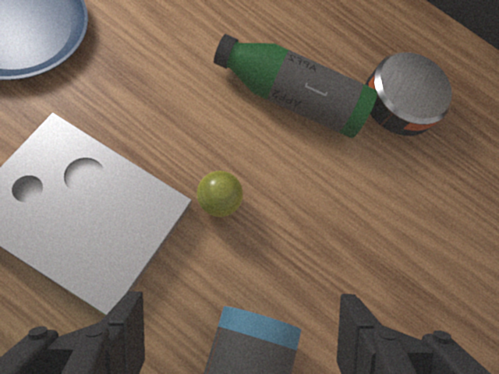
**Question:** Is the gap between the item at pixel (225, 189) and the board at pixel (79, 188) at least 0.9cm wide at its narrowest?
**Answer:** nope

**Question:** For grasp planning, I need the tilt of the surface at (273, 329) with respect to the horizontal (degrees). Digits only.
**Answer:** 7

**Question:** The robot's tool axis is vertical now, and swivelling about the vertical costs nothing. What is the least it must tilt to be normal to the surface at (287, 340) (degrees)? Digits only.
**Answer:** 33

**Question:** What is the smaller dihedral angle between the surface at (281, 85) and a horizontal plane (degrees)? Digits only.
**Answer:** 53

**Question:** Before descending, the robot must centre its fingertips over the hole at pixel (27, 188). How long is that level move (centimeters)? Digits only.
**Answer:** 18.1

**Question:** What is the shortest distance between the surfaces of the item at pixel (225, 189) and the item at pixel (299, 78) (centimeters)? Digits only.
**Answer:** 8.8

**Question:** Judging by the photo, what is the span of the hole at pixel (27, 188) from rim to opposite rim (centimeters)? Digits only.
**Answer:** 2.3

